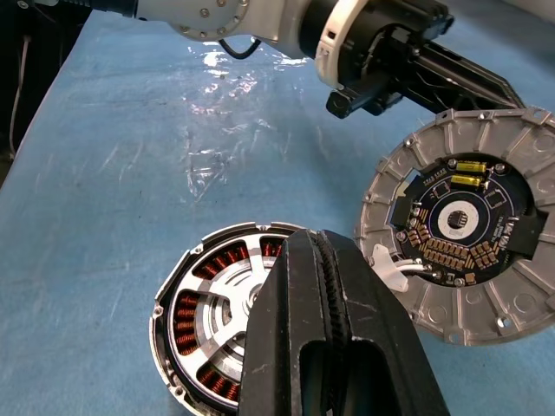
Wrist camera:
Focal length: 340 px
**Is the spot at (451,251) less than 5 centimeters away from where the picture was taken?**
No

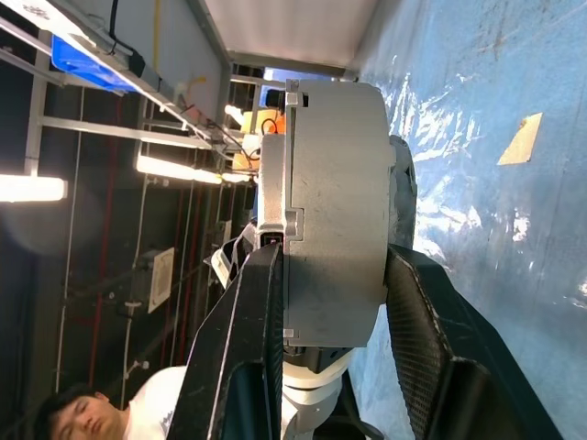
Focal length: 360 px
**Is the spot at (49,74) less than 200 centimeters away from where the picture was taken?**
Yes

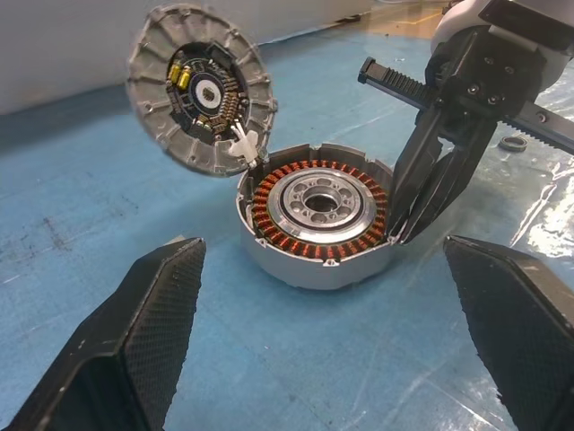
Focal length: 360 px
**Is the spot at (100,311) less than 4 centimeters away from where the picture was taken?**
No

